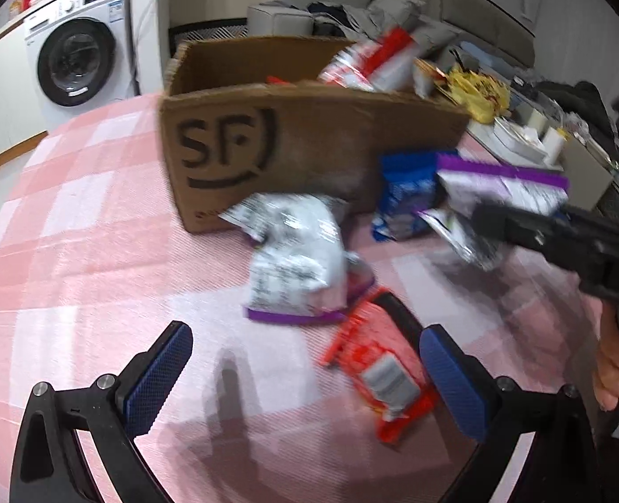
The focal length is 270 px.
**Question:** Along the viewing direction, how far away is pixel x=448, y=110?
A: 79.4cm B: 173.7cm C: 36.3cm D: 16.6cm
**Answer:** D

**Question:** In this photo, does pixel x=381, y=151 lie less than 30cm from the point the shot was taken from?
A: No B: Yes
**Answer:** B

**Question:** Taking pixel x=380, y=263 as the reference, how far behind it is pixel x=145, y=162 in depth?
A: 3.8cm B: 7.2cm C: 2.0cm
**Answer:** A

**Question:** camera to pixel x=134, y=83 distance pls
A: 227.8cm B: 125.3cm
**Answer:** B

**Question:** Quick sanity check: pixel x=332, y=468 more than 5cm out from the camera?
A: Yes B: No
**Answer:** A

